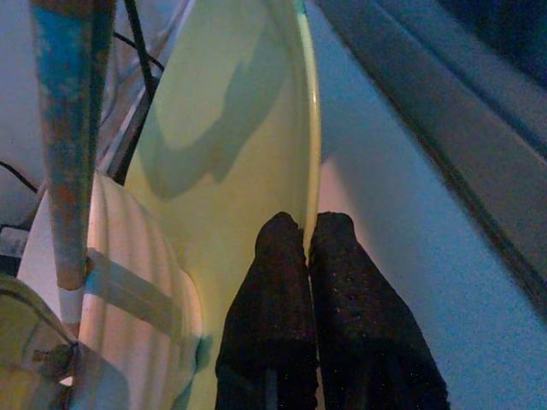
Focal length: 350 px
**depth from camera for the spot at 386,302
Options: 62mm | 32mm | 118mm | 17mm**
62mm

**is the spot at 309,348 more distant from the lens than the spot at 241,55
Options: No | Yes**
No

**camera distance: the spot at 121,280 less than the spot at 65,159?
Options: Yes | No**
No

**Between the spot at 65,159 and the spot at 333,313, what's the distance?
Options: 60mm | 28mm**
60mm

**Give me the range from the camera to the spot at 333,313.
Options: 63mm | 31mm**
63mm

